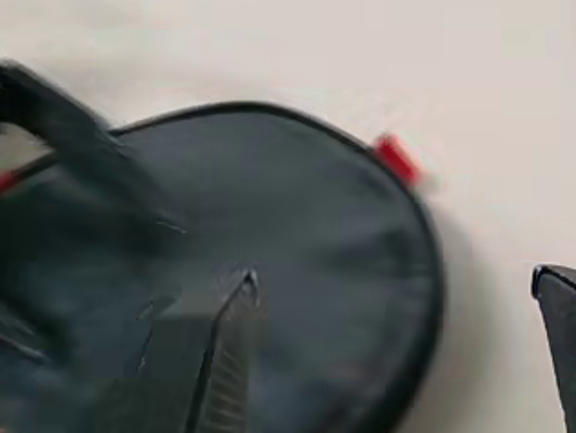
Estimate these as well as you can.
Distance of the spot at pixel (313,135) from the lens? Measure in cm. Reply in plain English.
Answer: The camera's distance to the spot at pixel (313,135) comes out to 26.5 cm.
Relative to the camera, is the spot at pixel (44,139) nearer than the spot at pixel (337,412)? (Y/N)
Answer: N
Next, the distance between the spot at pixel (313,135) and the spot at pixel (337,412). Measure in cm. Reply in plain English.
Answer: Measured point to point, the spot at pixel (313,135) and the spot at pixel (337,412) are 11.2 cm apart.
